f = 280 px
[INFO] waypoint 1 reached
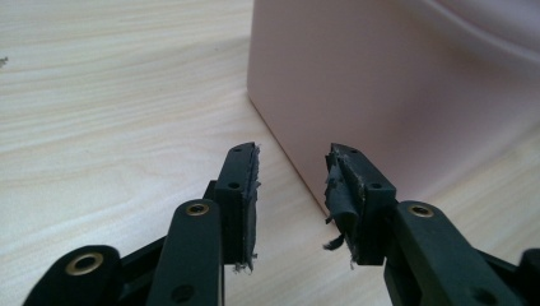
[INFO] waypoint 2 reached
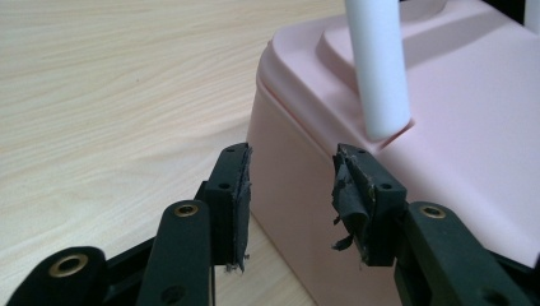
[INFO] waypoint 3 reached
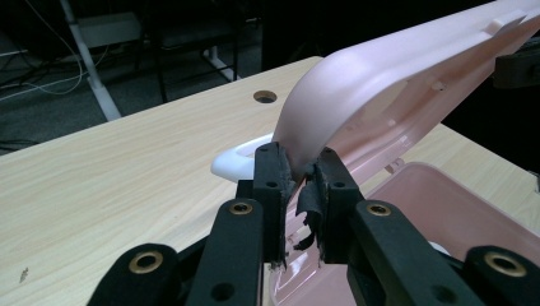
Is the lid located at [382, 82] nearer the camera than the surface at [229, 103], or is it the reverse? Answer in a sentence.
The lid located at [382, 82] is closest.
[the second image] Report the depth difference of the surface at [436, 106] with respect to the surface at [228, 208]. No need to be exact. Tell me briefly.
Roughly 5 centimetres.
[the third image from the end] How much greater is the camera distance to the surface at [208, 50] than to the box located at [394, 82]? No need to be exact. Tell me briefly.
Looks like 15 centimetres.
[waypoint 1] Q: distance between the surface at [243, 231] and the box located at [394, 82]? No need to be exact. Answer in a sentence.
I'd say 8 centimetres.
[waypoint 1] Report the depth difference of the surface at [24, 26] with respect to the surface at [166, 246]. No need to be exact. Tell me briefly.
18 centimetres.
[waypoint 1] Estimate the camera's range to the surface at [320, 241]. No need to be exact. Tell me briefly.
Roughly 16 centimetres from the viewpoint.
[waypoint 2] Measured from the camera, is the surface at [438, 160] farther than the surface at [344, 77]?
no
